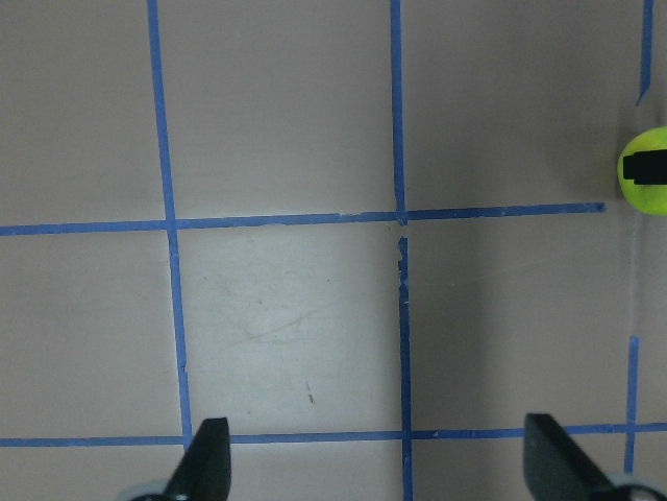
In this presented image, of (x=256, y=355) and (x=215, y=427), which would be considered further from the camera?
(x=256, y=355)

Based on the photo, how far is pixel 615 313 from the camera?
19.54 inches

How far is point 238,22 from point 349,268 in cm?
26.4

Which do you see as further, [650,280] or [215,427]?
[650,280]

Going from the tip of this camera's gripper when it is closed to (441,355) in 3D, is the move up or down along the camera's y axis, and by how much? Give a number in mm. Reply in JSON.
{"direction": "down", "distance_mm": 52}

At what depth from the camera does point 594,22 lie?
45.9 cm

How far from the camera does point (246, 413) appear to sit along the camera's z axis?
518 millimetres

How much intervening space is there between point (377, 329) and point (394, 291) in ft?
0.14

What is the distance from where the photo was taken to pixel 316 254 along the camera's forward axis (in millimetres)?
494

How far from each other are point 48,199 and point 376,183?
0.34 meters

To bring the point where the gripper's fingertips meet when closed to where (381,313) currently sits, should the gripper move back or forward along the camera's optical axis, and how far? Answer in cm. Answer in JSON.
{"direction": "forward", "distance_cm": 34.0}

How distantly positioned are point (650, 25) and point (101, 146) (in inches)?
21.61

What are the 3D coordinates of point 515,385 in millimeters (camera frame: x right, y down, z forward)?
(187, 143, 509)

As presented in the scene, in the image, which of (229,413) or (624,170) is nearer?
(624,170)

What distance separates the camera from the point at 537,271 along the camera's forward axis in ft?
1.61

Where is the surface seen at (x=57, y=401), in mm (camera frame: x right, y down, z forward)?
(-304, 164, 521)

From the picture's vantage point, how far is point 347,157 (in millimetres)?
480

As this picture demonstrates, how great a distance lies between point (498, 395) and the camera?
0.51 metres

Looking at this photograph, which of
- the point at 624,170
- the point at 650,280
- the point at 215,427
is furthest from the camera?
the point at 650,280

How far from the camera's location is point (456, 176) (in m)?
0.48

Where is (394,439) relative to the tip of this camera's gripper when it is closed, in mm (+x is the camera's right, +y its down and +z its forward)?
(49, 146, 358)

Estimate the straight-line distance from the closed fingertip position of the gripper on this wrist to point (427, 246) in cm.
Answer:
34.5

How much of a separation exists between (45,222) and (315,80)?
1.024 feet

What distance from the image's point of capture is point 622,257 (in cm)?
48.9

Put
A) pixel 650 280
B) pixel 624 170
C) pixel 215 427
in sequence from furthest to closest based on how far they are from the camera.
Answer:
pixel 650 280, pixel 624 170, pixel 215 427

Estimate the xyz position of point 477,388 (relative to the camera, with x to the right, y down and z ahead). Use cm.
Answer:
(14.8, 14.7, 50.9)

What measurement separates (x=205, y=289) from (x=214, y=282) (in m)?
0.01
